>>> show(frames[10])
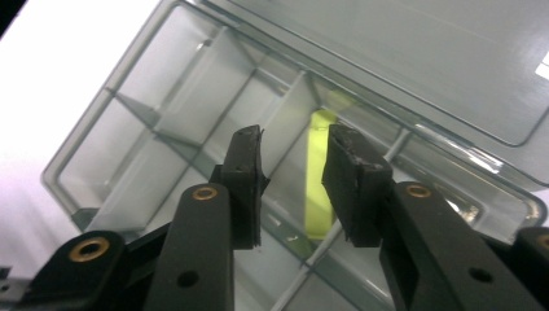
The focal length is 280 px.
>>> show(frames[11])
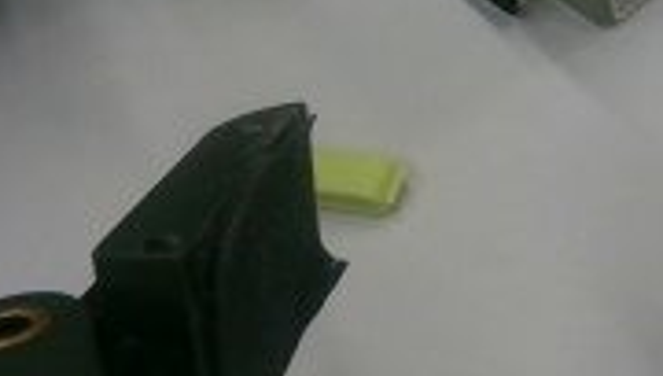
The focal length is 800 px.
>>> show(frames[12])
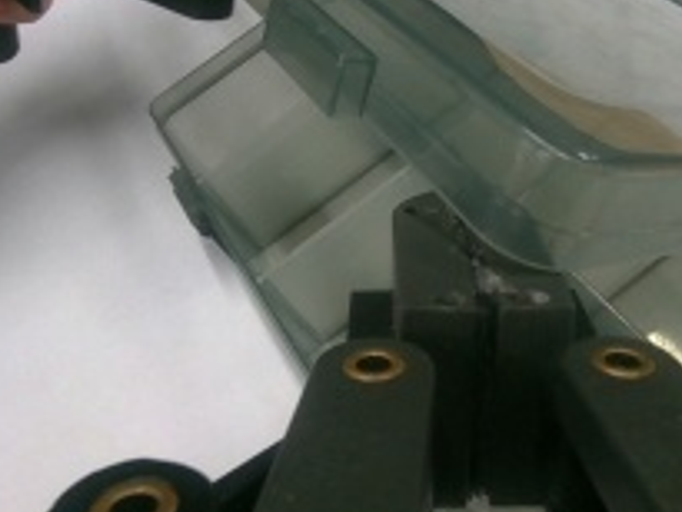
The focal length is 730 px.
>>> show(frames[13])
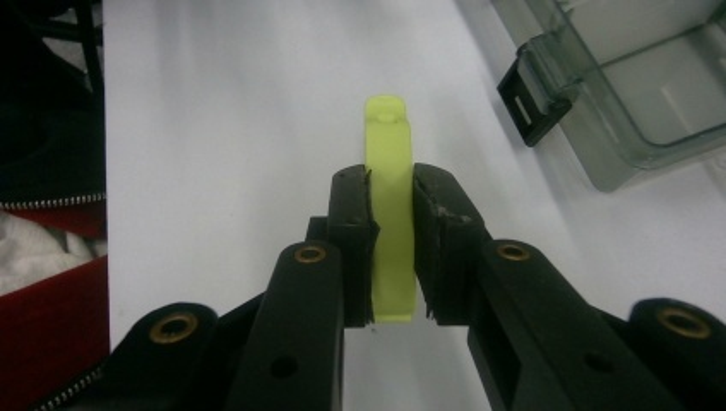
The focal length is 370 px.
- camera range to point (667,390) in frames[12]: 6.8 cm
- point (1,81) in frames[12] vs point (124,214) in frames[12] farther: Point (1,81) in frames[12]
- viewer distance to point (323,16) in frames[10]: 16.8 cm
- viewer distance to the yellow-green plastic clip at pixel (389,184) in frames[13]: 9.1 cm
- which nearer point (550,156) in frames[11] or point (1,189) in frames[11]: Point (550,156) in frames[11]
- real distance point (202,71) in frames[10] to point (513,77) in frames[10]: 14.9 cm
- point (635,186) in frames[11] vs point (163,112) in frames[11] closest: Point (635,186) in frames[11]
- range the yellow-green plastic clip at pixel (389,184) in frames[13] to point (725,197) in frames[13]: 11.4 cm
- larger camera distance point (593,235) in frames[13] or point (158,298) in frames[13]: Point (158,298) in frames[13]
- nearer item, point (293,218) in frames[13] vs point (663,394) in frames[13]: Point (663,394) in frames[13]
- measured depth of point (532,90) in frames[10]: 12.8 cm
